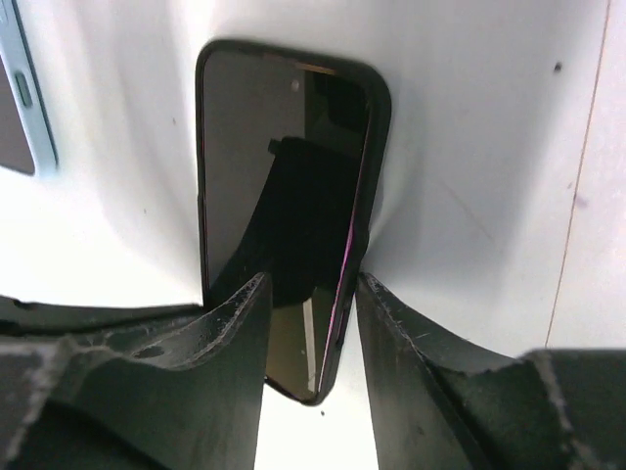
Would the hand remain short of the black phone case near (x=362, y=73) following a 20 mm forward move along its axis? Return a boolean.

true

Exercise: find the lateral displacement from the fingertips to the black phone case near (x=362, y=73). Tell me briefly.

From here, 15 mm to the right.

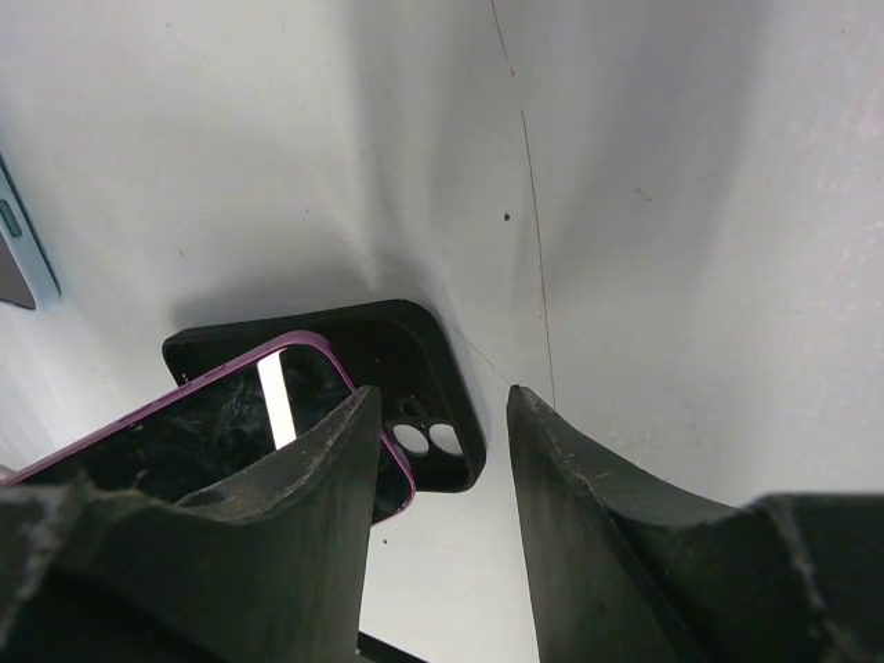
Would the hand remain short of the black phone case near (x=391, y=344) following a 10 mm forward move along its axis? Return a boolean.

true

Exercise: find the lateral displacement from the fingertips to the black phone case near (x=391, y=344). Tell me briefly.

From here, 18 mm to the left.

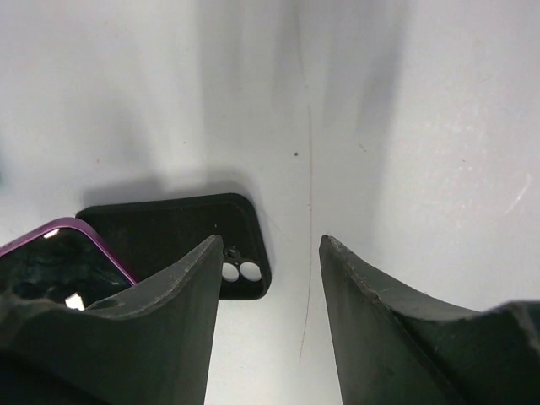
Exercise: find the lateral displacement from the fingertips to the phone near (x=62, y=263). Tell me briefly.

From here, 104 mm to the left.

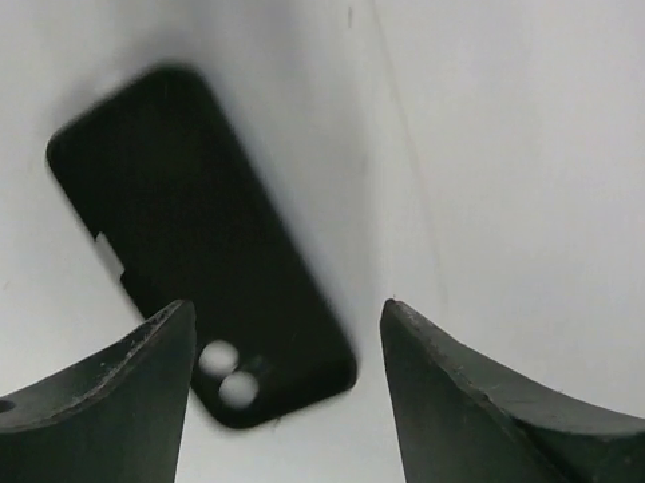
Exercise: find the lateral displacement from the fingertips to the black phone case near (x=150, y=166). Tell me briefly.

From here, 53 mm to the left.

